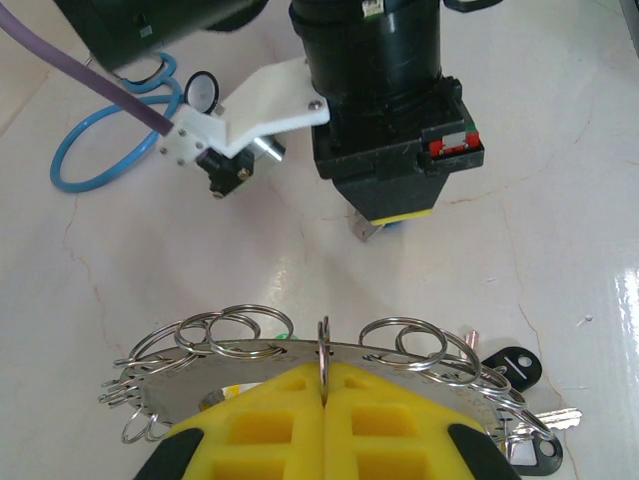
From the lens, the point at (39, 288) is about 340 mm away.
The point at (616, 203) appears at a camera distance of 225 mm.
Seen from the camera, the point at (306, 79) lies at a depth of 174 mm.
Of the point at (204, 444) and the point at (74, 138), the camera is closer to the point at (204, 444).
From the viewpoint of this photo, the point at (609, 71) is 275 mm away.
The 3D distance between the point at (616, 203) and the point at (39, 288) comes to 437 mm.
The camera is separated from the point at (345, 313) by 241 mm.
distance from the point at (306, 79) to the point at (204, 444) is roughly 154 mm
